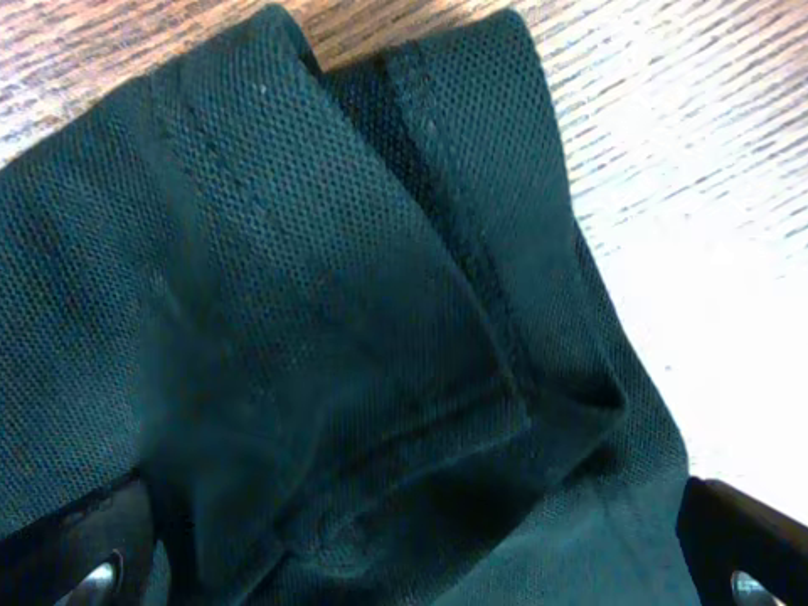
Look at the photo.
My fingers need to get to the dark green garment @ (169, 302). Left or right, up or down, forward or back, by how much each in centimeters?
left by 4.2, up by 3.5, forward by 0.8

